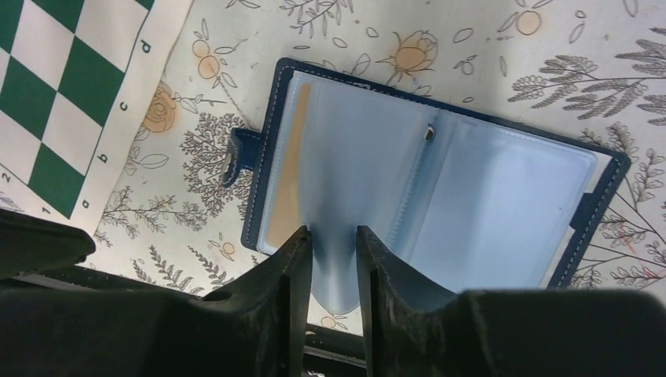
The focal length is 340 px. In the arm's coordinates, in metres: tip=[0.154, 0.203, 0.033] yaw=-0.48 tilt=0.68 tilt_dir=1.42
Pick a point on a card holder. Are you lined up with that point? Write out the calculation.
Card holder: at (479, 192)
Where the gripper would land if lowered vertically: (341, 224)
Error right in the image ≈ 0.062 m
Error up in the image ≈ 0.015 m
Image right, in the arm's axes = (cos(yaw), sin(yaw)) = (cos(-0.48), sin(-0.48)) = (0.887, -0.462)
Image up, in the arm's axes = (-sin(yaw), cos(yaw)) = (0.462, 0.887)
Move = error right · image right + error up · image up = 0.062 · (0.887, -0.462) + 0.015 · (0.462, 0.887) = (0.062, -0.015) m
Target = tip + move = (0.154, 0.203) + (0.062, -0.015) = (0.216, 0.188) m
Distance to move = √(0.062² + (-0.015)²) = 0.064 m
Lined up (within 0.02 m)? 0.064 ≥ 0.02, so no
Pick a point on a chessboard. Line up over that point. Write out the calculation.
Chessboard: at (86, 47)
Where the gripper would land if lowered vertically: (341, 224)
Error right in the image ≈ -0.151 m
Error up in the image ≈ 0.089 m
Image right, in the arm's axes = (cos(yaw), sin(yaw)) = (cos(-0.48), sin(-0.48)) = (0.887, -0.462)
Image up, in the arm's axes = (-sin(yaw), cos(yaw)) = (0.462, 0.887)
Move = error right · image right + error up · image up = -0.151 · (0.887, -0.462) + 0.089 · (0.462, 0.887) = (-0.093, 0.149) m
Target = tip + move = (0.154, 0.203) + (-0.093, 0.149) = (0.061, 0.352) m
Distance to move = √((-0.093)² + 0.149²) = 0.176 m
Lined up already (within 0.02 m)? 0.176 ≥ 0.02, so no
